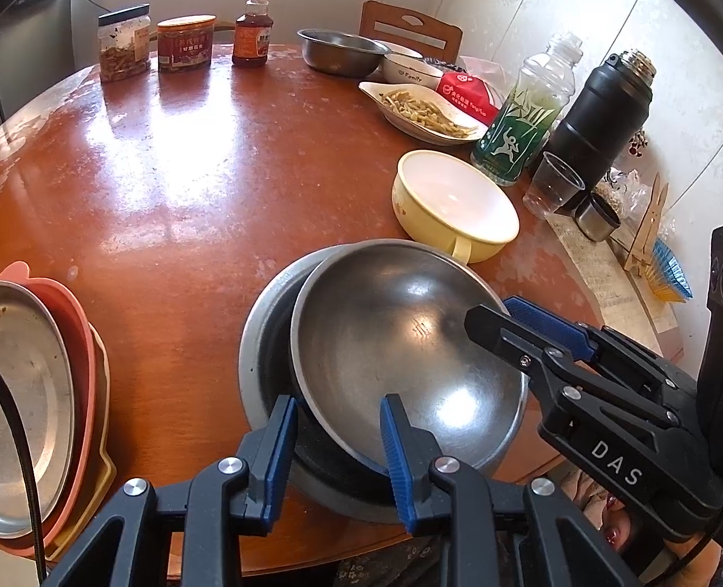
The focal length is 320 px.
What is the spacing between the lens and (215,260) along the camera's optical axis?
7.93 inches

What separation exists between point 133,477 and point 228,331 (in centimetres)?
10.3

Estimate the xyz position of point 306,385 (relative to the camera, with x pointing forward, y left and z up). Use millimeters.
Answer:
(109, 19, -32)

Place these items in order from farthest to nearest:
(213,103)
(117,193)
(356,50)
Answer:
1. (356,50)
2. (213,103)
3. (117,193)

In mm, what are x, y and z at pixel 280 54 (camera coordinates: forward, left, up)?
(493, 148, 478)

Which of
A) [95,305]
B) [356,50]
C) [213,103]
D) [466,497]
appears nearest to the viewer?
[466,497]

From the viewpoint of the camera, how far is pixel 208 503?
5.6 cm

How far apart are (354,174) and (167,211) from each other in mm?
172

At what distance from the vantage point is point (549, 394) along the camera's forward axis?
0.092 meters

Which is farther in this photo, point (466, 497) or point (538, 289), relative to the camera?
point (538, 289)

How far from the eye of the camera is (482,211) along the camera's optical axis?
28.4 centimetres

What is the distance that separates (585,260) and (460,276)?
316 millimetres

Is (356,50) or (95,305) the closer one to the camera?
(95,305)

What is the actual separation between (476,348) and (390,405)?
6.9 cm

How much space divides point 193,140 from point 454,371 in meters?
0.316

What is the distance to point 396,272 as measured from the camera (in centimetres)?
16.3

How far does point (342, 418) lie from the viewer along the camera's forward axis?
123 mm

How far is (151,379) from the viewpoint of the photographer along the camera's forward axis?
147 millimetres

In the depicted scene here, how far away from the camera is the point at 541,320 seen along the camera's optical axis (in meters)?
0.155

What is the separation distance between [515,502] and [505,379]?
87mm

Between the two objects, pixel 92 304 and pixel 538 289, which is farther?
pixel 538 289

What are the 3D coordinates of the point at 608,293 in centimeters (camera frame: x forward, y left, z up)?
(33.9, -33.2, 0.8)

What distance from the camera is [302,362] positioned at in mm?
120
